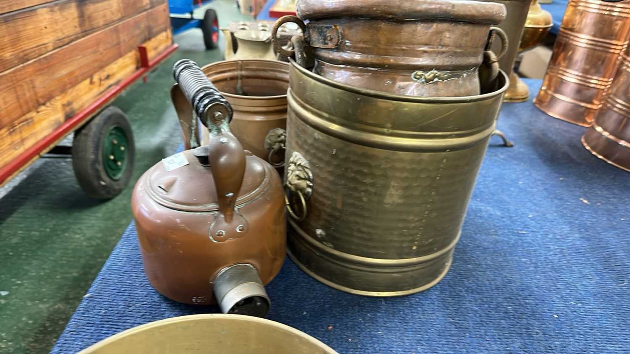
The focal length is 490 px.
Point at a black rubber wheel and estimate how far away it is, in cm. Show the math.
Position in the image: (104, 154)
Opposite edges: (98, 198), (110, 106)
Size in pixels = √((110 − 98)² + (198 − 106)²) = 93 px
Real size ≈ 21.0 cm
Distance from the camera = focal length × real size / size in pixels = 490 × 21.0 / 93 = 110.6 cm
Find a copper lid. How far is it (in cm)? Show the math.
Position in the image: (201, 184)
Opposite edges: (148, 188), (267, 180)
Size in pixels = √((267 − 148)² + (188 − 180)²) = 119 px
Real size ≈ 14.8 cm
Distance from the camera = focal length × real size / size in pixels = 490 × 14.8 / 119 = 60.9 cm
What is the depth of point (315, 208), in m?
0.68
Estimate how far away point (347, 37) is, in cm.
58.2
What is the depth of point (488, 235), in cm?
87.7
